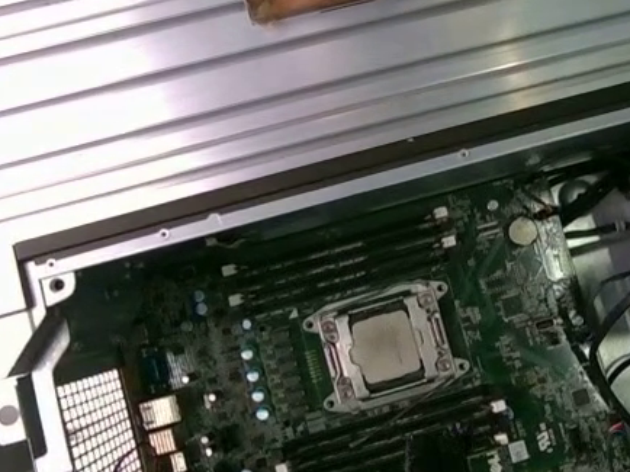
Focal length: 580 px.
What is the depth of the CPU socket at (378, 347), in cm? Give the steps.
True span ≈ 8.3 cm
Endpoints: (328, 362), (444, 330)
Span in pixels = √((444 - 328)² + (362 - 330)²) = 120 px
Depth = focal length · true span / span in pixels = 580 · 8.3 / 120 = 40.1 cm
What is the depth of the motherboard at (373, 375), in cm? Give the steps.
True span ≈ 30.1 cm
Endpoints: (132, 413), (578, 343)
Span in pixels = √((578 - 132)² + (413 - 343)²) = 451 px
Depth = focal length · true span / span in pixels = 580 · 30.1 / 451 = 38.7 cm
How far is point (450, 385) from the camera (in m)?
0.400
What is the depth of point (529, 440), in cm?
39.9
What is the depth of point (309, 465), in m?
0.388
